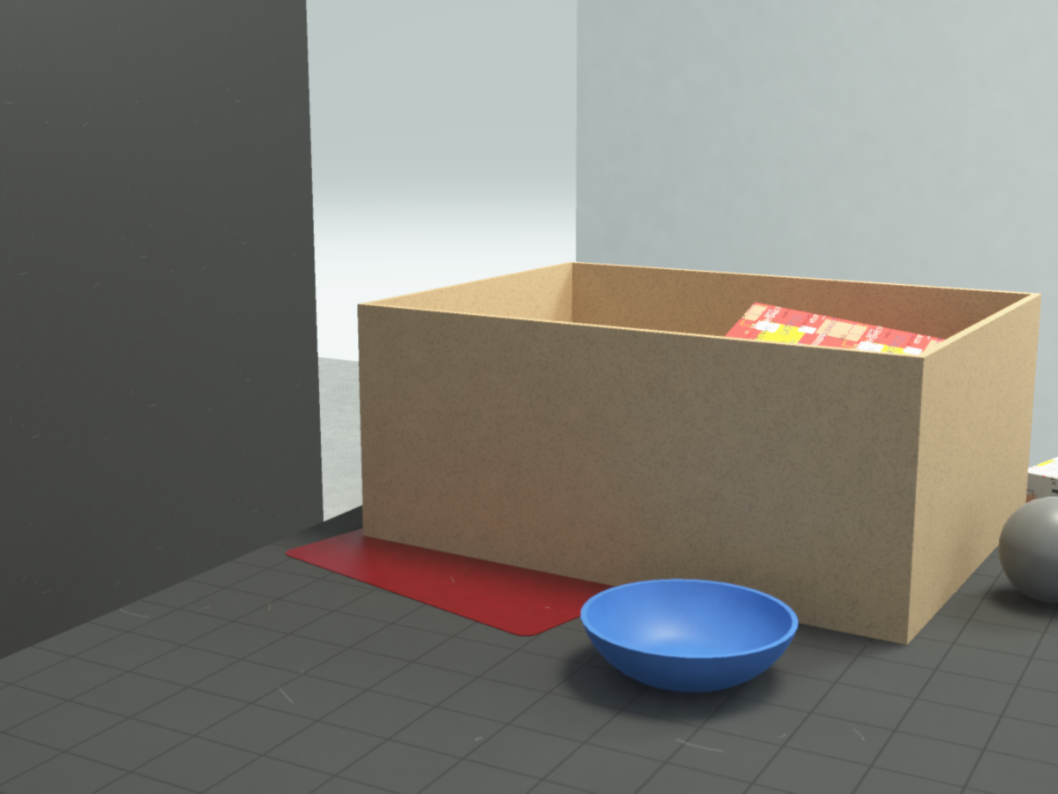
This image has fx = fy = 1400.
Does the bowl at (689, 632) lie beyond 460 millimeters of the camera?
Yes
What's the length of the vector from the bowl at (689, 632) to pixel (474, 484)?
209 millimeters
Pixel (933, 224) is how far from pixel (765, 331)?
3667 millimeters
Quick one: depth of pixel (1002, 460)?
977 millimeters
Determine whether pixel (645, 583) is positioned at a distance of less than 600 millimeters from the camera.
No
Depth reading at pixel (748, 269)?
5295 millimeters
